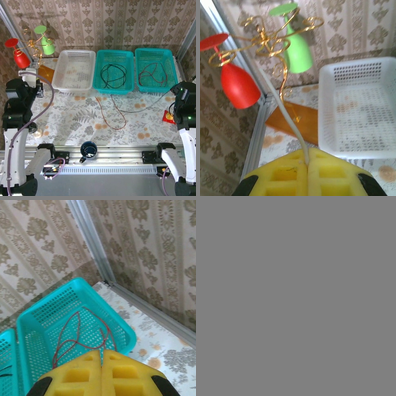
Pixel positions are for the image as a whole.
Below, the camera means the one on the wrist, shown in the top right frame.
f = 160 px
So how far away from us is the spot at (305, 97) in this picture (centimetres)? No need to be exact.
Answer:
about 64 cm
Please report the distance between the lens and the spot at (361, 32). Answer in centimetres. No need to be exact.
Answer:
about 53 cm
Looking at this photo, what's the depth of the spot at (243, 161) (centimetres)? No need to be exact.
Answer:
about 55 cm
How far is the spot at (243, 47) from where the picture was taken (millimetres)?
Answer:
about 589 mm
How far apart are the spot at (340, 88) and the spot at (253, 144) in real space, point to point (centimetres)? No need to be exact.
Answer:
about 38 cm
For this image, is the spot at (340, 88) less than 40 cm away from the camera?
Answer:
no
